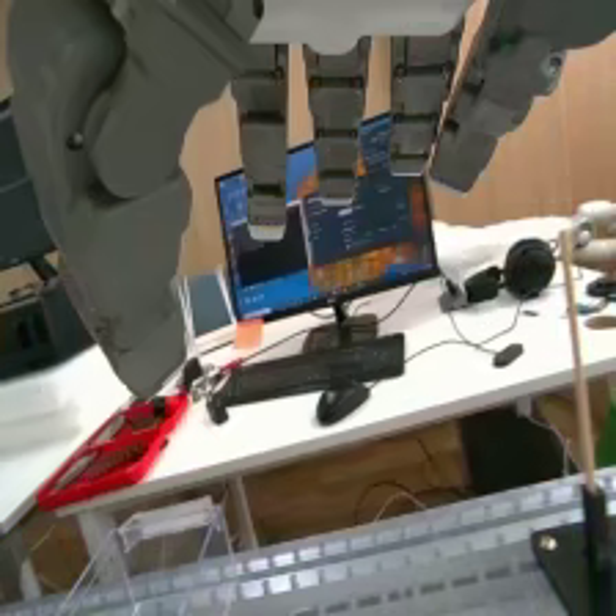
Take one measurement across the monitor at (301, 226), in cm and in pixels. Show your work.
Actual size ≈ 54.3 cm
Edges: (225, 248), (427, 191)
Size in pixels = sqrt((427 - 225)^2 + (248 - 191)^2) = 210 px
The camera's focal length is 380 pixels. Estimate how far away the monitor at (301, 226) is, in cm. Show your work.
Depth = focal length * actual size / size in pixels = 380 * 54.3 / 210 = 98.3 cm
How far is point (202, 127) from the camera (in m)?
2.54
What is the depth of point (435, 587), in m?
0.28
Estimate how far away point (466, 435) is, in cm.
101.5
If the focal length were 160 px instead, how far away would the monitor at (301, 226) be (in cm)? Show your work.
Depth = focal length * actual size / size in pixels = 160 * 54.3 / 210 = 41.4 cm
